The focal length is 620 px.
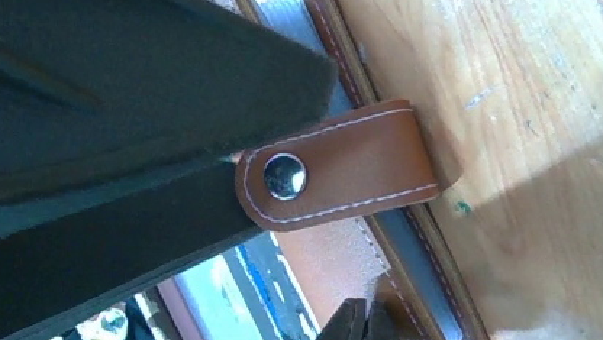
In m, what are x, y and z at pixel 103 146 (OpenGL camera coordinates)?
(-0.025, 0.003, -0.086)

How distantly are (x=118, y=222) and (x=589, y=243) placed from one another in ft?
0.302

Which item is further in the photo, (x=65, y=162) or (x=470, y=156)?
(x=470, y=156)

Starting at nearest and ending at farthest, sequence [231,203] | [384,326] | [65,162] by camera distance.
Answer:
[65,162], [384,326], [231,203]

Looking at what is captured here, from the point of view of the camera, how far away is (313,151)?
13.1 cm

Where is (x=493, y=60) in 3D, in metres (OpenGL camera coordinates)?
(0.033, 0.019, -0.107)

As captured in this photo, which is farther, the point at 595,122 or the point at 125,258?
the point at 125,258

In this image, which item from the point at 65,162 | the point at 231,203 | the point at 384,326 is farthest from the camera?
the point at 231,203

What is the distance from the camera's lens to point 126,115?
8.9 cm

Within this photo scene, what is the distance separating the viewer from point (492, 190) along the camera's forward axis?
0.120 m

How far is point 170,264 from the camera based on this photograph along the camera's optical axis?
13.2cm

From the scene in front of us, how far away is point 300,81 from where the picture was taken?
0.098m

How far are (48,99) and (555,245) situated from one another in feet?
0.277

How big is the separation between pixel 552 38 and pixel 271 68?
43mm

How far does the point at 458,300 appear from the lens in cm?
14.0

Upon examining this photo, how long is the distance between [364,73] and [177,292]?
1.958 feet

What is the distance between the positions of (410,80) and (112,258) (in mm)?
72

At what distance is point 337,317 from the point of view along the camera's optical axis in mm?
126

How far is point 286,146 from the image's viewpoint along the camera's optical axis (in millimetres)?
133

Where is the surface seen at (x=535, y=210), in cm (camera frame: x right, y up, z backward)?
(4.3, -0.7, -11.0)

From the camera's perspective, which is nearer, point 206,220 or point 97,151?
point 97,151

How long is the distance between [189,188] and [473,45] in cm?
6.7

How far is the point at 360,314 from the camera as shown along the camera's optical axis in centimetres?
12.7
